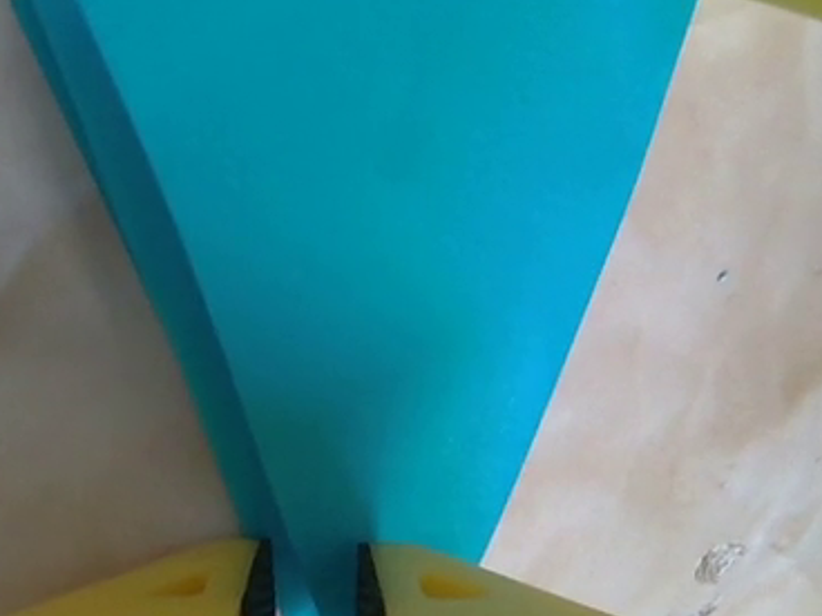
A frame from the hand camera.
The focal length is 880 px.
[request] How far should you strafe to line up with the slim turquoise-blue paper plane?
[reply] 0.3 centimeters right, roughly.
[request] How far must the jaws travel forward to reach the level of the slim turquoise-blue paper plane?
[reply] Estimated 1.3 centimeters.
